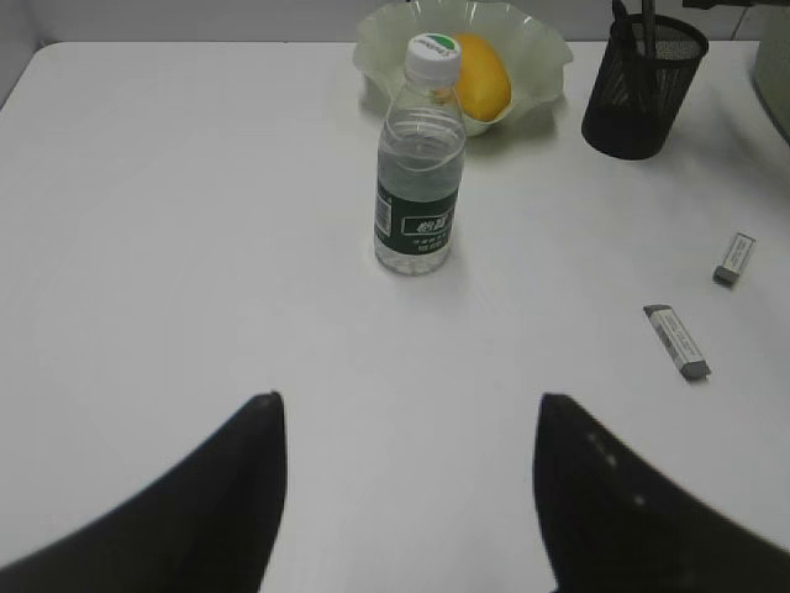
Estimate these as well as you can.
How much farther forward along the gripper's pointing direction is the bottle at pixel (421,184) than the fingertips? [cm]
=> 28.9
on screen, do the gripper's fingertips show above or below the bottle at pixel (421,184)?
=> below
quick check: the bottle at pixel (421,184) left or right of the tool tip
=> right
